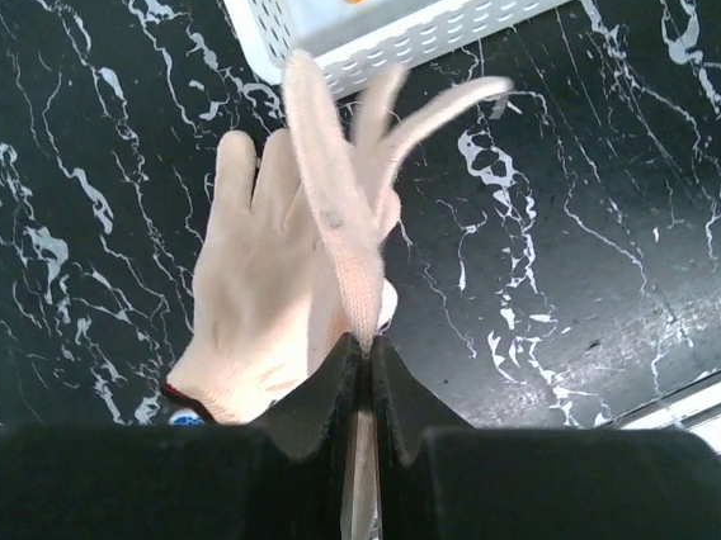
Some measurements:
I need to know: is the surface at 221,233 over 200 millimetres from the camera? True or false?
True.
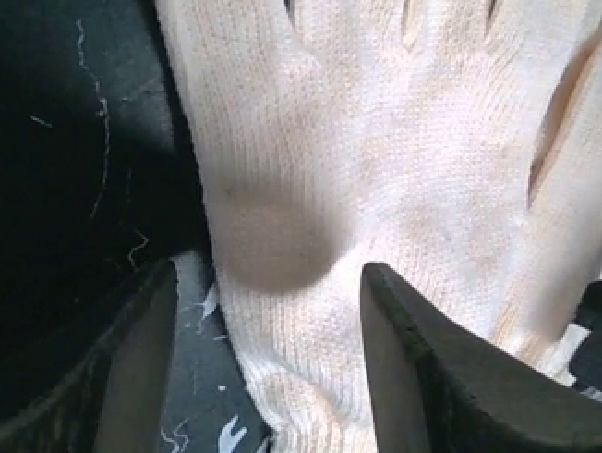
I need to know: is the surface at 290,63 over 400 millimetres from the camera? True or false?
False.
